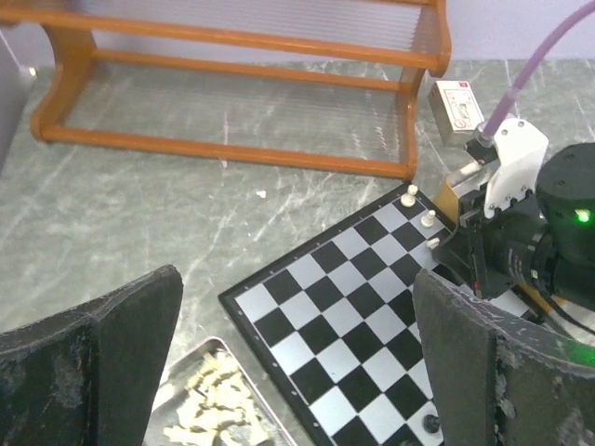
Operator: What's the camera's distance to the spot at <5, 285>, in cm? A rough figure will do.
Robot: Roughly 43 cm.
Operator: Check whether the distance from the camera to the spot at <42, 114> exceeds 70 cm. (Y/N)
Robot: N
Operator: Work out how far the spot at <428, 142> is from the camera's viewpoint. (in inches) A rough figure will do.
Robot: About 23 in from the camera.
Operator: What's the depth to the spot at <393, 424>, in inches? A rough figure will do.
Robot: Close to 14 in.
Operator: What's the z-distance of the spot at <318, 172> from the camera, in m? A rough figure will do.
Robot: The depth is 0.54 m.
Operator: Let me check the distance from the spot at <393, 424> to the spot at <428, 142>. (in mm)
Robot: ~387 mm
